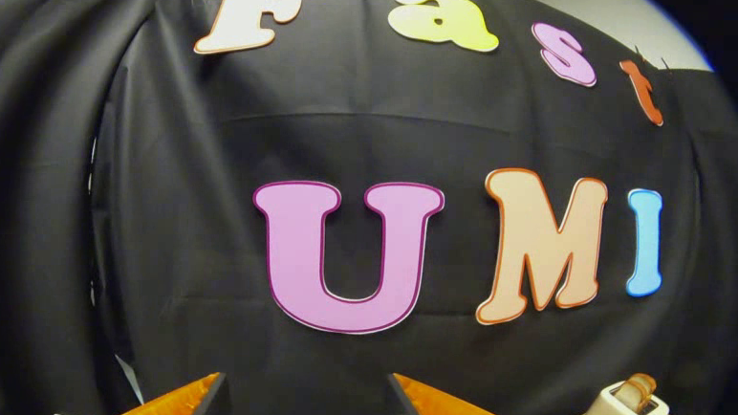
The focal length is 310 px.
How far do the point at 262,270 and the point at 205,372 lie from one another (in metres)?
0.244

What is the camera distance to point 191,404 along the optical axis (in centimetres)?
8.6

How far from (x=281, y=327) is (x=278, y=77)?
50.0 centimetres

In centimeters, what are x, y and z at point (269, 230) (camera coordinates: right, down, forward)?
(-15.3, 4.0, 44.9)

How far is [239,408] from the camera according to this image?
0.397 m

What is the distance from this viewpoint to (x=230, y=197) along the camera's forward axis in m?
0.457

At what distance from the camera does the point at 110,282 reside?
14.43 inches

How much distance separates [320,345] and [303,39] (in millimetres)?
648

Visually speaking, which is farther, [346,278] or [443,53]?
[443,53]

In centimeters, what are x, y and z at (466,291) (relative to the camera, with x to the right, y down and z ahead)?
(16.2, 14.7, 46.2)

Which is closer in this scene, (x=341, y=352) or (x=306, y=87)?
(x=341, y=352)

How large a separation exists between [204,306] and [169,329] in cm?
8.8

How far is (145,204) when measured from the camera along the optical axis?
41.4 cm

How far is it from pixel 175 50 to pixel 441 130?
590 mm

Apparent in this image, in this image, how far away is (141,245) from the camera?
401mm

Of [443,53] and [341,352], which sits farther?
[443,53]

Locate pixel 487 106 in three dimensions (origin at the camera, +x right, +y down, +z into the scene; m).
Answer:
(0.225, -0.215, 0.512)

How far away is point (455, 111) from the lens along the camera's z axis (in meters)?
0.505

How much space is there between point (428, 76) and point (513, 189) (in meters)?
0.270

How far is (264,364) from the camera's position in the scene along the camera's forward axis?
0.419 metres

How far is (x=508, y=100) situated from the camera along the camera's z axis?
518mm
